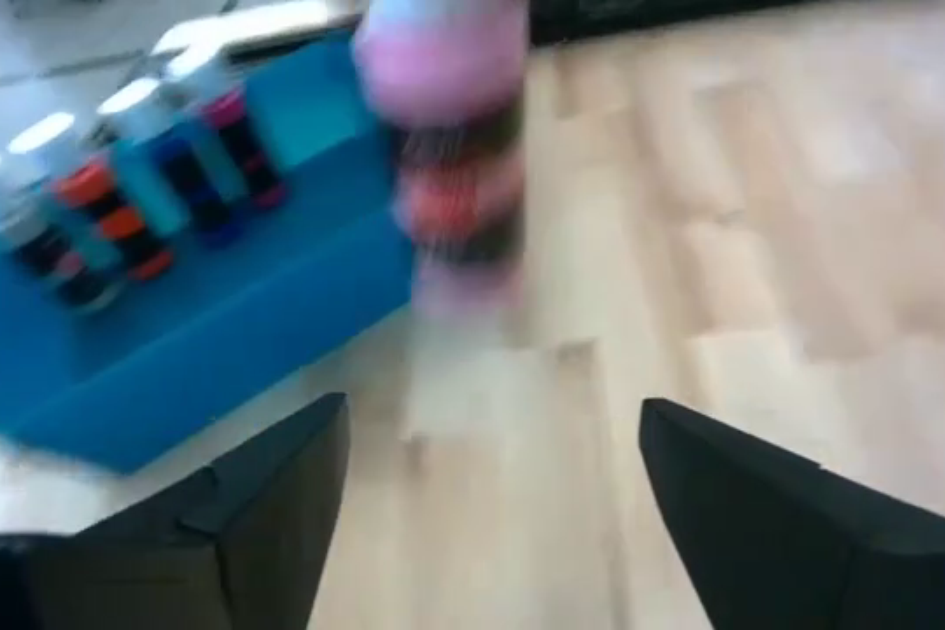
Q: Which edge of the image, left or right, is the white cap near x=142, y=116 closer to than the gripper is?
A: Left
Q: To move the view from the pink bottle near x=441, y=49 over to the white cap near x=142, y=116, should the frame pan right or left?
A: Left
